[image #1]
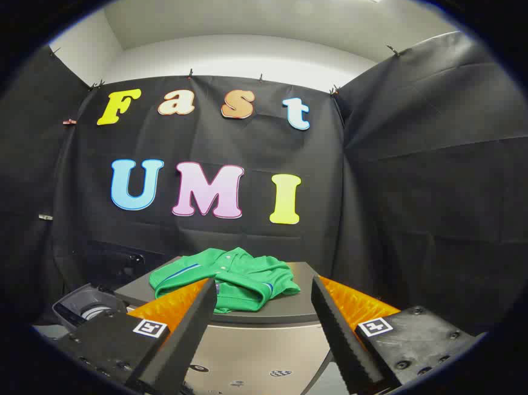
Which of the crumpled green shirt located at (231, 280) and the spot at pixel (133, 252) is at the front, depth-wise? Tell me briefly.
The crumpled green shirt located at (231, 280), I think.
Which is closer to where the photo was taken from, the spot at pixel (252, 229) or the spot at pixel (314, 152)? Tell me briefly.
The spot at pixel (252, 229) sits closer.
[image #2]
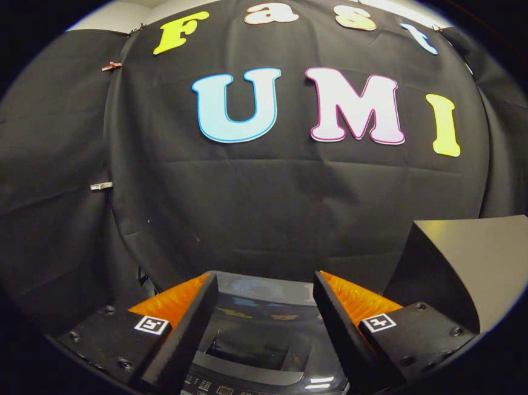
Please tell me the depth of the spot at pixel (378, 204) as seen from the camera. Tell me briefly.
Around 55.5 centimeters.
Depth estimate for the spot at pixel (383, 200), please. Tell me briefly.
Somewhere near 55.1 centimeters.
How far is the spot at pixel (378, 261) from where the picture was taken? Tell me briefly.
Maybe 58.4 centimeters.
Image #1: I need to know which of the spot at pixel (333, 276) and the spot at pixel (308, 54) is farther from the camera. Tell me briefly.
I'd go with the spot at pixel (308, 54).
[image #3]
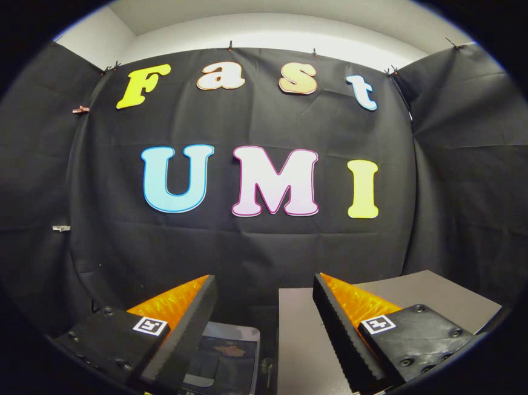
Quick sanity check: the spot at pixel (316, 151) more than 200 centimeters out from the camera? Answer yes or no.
no
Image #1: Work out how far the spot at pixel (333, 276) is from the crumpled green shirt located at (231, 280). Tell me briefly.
I get 91.7 centimeters.
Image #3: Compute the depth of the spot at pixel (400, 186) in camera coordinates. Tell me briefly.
Its depth is about 79.9 centimeters.
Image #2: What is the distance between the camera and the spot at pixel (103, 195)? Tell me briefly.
I'd say 65.4 centimeters.
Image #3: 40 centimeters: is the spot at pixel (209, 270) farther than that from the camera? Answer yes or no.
yes
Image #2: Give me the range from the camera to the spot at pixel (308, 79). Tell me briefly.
It's about 51.2 centimeters away.
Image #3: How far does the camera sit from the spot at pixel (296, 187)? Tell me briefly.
Maybe 76.1 centimeters.
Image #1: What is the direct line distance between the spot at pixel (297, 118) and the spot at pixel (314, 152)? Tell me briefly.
30.9 centimeters
